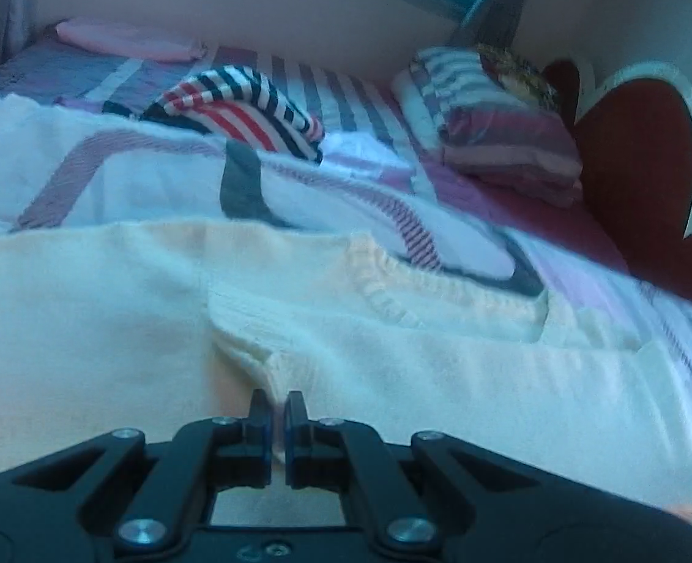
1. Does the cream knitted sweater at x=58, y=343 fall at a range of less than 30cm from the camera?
Yep.
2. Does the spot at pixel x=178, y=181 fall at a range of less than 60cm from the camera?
Yep.
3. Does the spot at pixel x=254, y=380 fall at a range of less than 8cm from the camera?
Nope.
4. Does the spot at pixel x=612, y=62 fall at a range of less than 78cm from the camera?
Nope.
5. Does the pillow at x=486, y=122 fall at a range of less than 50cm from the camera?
Nope.
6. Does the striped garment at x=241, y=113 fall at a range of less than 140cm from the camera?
Yep.
